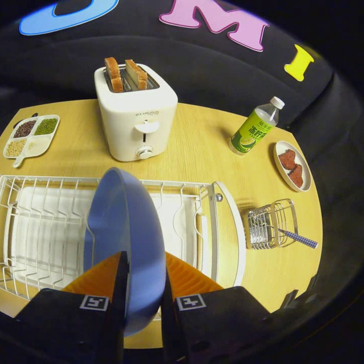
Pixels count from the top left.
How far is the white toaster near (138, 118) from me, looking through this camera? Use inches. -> Somewhere near 8.6 in.
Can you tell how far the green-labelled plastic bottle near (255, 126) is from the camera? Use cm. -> 33.9 cm, roughly.
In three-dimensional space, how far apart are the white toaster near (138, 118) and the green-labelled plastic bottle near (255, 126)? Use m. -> Just about 0.267 m.
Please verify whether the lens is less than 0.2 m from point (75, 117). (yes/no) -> No
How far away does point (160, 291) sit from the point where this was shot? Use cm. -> Estimated at 7.3 cm.
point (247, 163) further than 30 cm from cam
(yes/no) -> Yes
